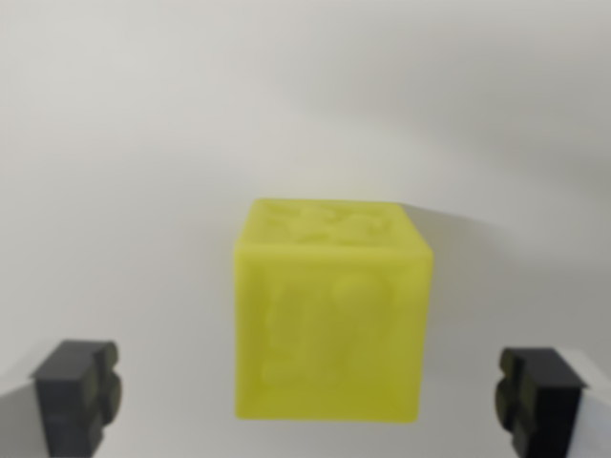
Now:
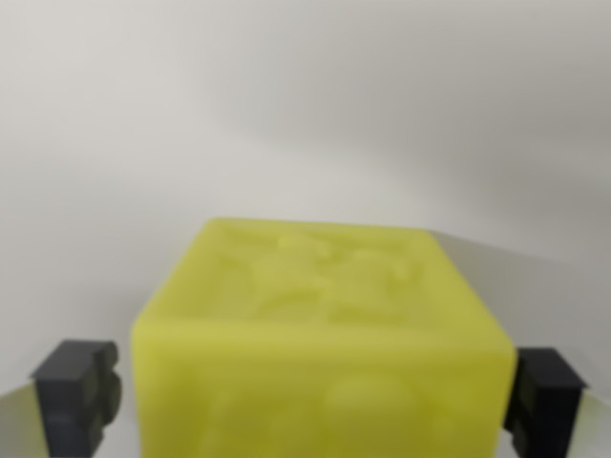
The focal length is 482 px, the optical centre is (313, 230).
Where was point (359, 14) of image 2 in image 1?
[350, 65]
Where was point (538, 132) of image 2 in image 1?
[467, 136]
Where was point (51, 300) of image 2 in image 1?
[150, 255]
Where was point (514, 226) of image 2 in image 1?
[455, 198]
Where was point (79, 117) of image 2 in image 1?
[173, 134]
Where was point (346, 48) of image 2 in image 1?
[342, 86]
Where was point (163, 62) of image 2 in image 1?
[227, 98]
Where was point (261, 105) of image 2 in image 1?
[288, 123]
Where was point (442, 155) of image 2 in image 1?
[406, 152]
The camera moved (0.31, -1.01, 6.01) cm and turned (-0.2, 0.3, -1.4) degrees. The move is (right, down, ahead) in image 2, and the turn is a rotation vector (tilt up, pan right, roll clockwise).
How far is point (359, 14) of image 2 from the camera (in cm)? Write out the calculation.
Match in image 1: (350, 65)
Lens distortion: small
With the camera's turn undone = (350, 65) rotated by (0.2, -0.3, 1.4) degrees = (352, 64)
Parallax in y = 64 − 14 = 50 px
Pixels from centre = 64 − 230 = -166 px
Depth = (focal length × move down − pixels from centre × move ahead) / parallax = (482 × (-1.01) − (-166) × 6.01) / 50 = (-486.82 − (-997.66)) / 50 = 510.84 / 50 = 10.2 cm
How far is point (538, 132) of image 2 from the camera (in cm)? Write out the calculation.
Match in image 1: (467, 136)
Lens distortion: small
With the camera's turn undone = (467, 136) rotated by (0.2, -0.3, 1.4) degrees = (467, 138)
Parallax in x = 467 − 538 = -71 px
Pixels from centre = 467 − 313 = 154 px
Depth = (focal length × move right − pixels from centre × move ahead) / parallax = (482 × 0.31 − 154 × 6.01) / (-71) = (149.42 − 925.54) / (-71) = -776.12 / (-71) = 10.9 cm
